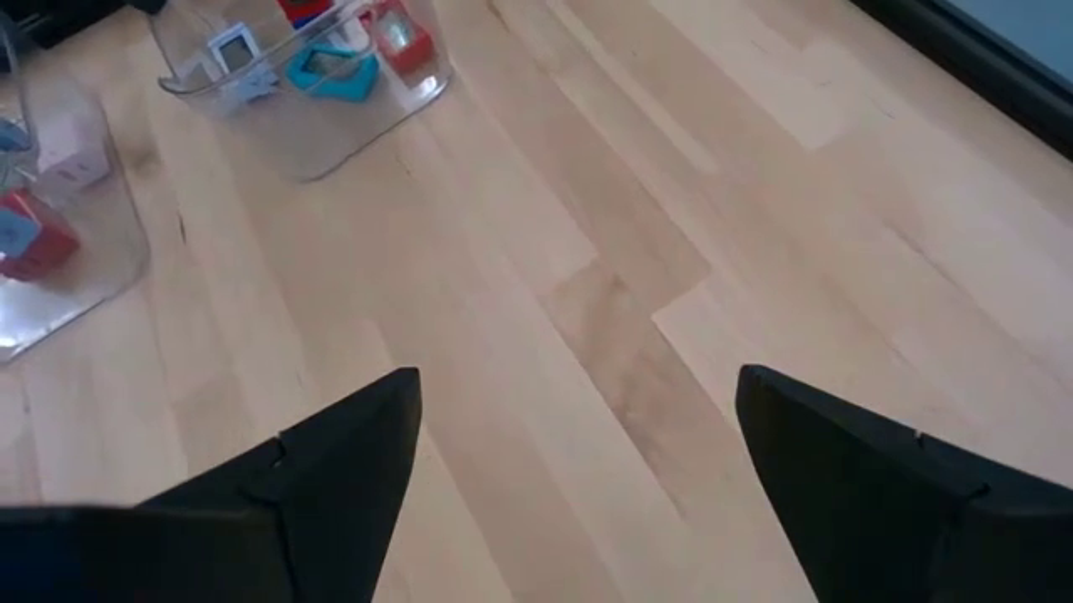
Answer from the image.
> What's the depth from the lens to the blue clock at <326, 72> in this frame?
16.3 inches.
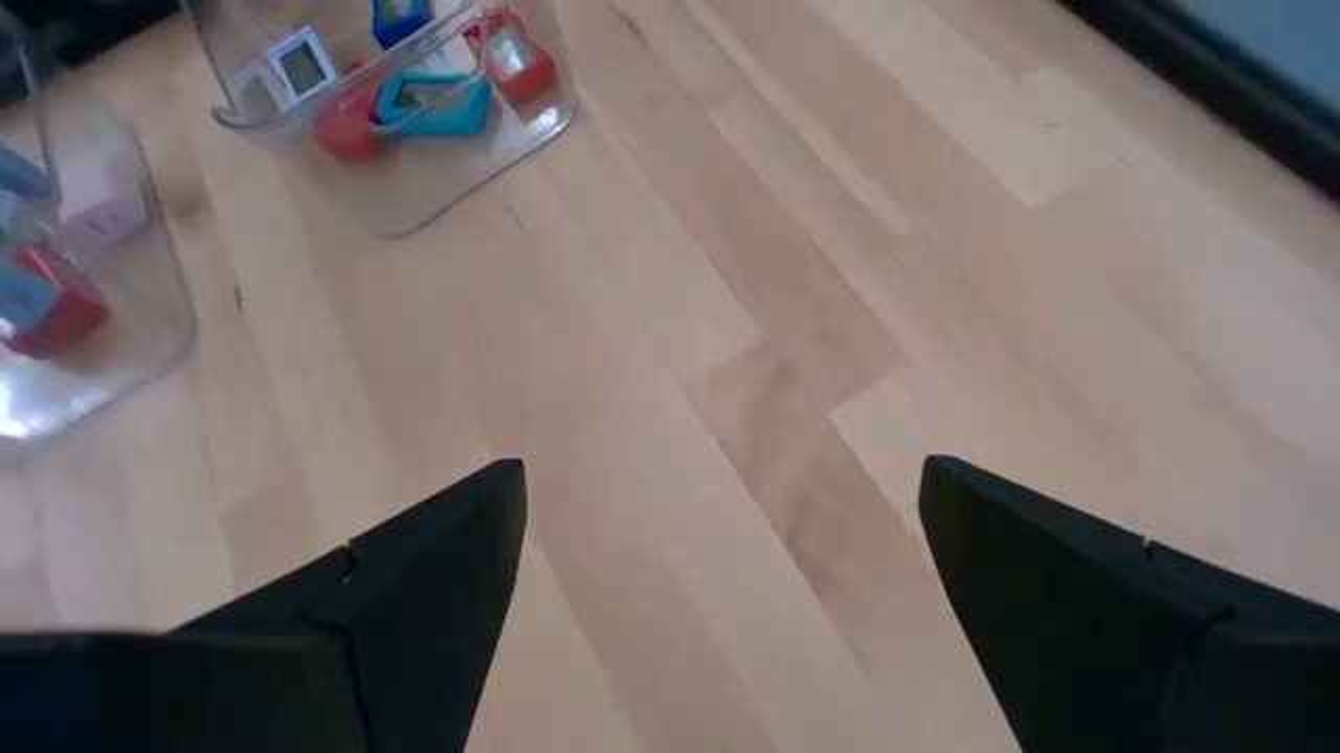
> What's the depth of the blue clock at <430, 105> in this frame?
16.1 inches.
